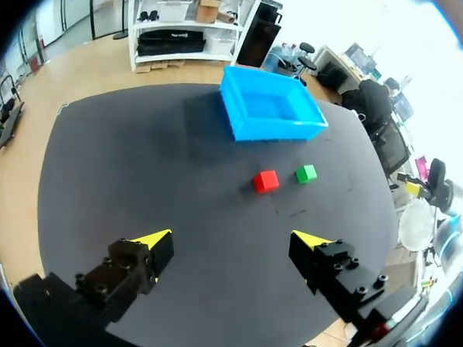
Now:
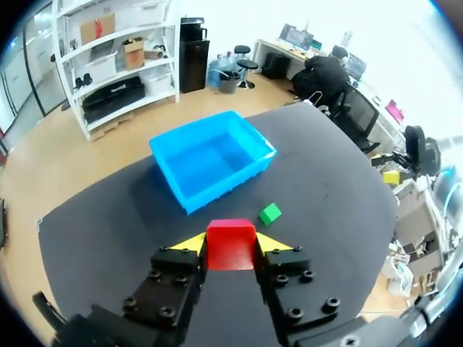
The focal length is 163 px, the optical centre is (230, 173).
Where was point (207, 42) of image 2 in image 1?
[278, 27]
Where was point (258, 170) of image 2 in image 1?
[305, 135]
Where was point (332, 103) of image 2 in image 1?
[371, 130]
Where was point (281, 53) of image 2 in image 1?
[341, 67]
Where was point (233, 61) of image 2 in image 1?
[295, 55]
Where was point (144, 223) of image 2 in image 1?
[186, 132]
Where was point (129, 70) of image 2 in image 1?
[197, 22]
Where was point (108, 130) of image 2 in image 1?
[155, 68]
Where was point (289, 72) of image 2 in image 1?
[342, 87]
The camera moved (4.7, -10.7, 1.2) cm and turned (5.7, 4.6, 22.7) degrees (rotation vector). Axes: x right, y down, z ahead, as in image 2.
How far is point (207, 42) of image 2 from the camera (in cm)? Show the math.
In image 1: (278, 27)
Lens distortion: too large to triangulate
Estimated depth ≈ 137.2 cm
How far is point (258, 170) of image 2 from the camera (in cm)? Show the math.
In image 1: (305, 135)
Lens distortion: too large to triangulate
Estimated depth ≈ 37.0 cm
